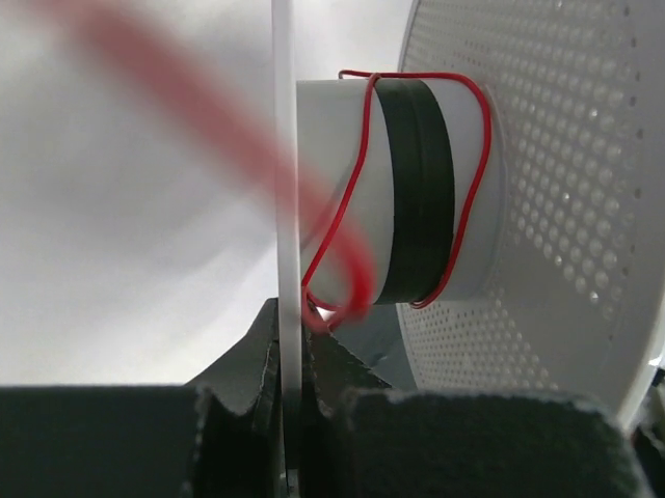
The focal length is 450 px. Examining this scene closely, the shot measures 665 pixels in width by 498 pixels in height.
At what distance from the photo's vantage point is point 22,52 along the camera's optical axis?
0.211 metres

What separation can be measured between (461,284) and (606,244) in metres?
0.055

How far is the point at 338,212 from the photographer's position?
5.23 inches

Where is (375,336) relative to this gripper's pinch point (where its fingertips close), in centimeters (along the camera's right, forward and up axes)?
(5.0, 24.5, -5.5)

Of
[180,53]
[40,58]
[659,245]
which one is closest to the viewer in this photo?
[659,245]

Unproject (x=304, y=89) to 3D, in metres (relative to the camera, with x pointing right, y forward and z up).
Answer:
(-0.009, 0.144, 0.051)

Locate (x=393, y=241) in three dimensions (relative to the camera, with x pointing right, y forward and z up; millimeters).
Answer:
(18, 139, 2)

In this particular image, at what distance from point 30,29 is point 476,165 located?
22.2 centimetres

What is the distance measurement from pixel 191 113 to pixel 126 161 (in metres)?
0.048

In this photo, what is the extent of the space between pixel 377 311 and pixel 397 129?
10.37 inches

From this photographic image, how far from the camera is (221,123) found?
274 mm

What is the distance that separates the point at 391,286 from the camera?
14.5cm

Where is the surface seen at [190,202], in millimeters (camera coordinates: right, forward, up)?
(-90, 276, 28)

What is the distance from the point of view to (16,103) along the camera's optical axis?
215 mm

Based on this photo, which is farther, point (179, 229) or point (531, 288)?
point (179, 229)

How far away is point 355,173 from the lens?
135 mm

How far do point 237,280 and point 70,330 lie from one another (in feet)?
0.353

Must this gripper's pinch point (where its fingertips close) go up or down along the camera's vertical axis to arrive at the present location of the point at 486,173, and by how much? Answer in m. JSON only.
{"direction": "up", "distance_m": 0.045}

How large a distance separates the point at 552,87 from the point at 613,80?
2.2 cm

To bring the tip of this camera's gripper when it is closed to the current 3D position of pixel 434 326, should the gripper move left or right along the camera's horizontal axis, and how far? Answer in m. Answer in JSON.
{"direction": "right", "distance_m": 0.055}

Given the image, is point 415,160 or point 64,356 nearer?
point 415,160

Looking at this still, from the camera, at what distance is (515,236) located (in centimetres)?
13.4

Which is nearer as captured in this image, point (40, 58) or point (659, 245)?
point (659, 245)

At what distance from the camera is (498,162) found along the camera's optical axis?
142mm

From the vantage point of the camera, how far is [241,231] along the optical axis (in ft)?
0.984

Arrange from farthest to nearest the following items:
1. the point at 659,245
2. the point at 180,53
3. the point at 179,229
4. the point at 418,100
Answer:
1. the point at 179,229
2. the point at 180,53
3. the point at 418,100
4. the point at 659,245

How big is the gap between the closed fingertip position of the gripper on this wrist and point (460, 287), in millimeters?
57
